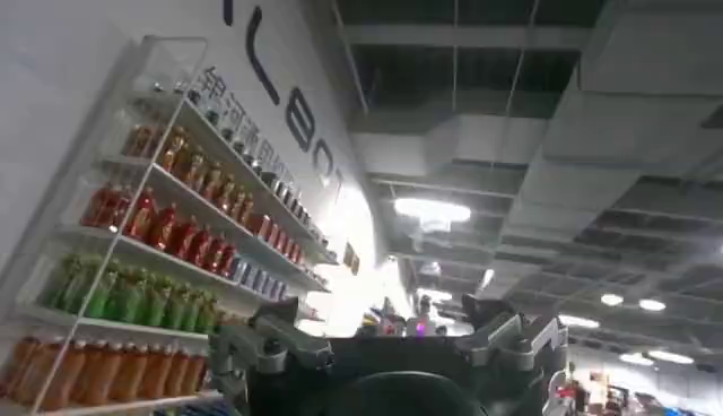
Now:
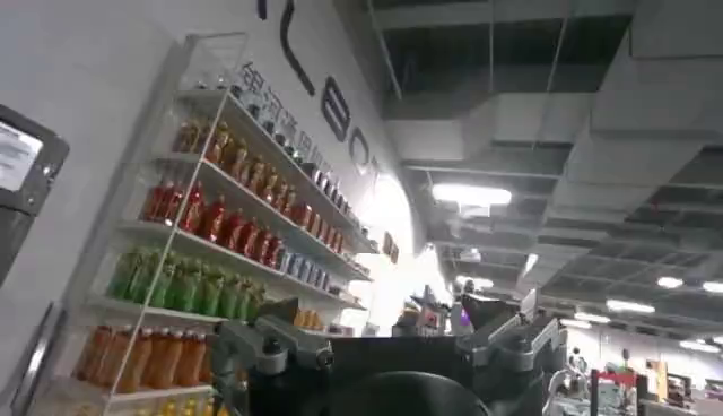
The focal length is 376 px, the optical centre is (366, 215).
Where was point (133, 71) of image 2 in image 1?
[83, 69]
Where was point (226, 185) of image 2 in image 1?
[178, 192]
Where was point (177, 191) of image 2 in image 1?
[125, 196]
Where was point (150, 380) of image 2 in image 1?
[81, 395]
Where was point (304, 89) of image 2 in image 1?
[269, 98]
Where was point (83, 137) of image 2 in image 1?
[19, 134]
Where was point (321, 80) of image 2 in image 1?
[286, 90]
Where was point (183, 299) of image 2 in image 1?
[124, 309]
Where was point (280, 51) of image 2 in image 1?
[246, 58]
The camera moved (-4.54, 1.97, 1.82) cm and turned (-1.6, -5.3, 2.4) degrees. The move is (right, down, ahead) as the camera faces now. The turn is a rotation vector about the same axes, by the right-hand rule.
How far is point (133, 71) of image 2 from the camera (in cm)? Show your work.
Match in image 1: (83, 69)
Lens distortion: small
Without the rotation = (83, 69) rotated by (1.6, 5.3, -2.4) degrees = (126, 77)
Shift in x = 126 − 133 = -7 px, too small to triangulate
Depth by eye ≈ 168.3 cm
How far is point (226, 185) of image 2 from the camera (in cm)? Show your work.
Match in image 1: (178, 192)
Lens distortion: small
Without the rotation = (178, 192) rotated by (1.6, 5.3, -2.4) degrees = (218, 189)
Shift in x = 218 − 226 = -8 px, too small to triangulate
Depth by eye ≈ 180.7 cm
